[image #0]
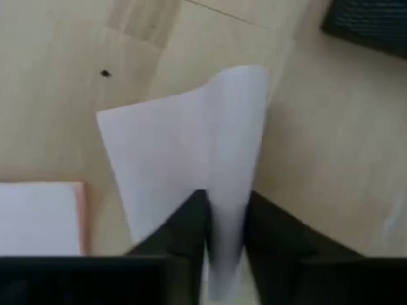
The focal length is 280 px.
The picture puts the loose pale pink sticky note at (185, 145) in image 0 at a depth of 0.109m.
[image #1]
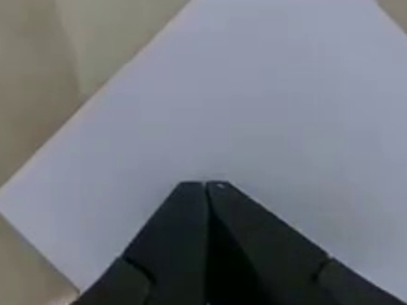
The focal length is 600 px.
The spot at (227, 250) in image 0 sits 0.090m from the camera.
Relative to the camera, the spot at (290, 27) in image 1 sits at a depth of 0.110m.
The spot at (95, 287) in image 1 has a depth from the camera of 0.067m.
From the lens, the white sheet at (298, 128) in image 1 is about 0.113m away.
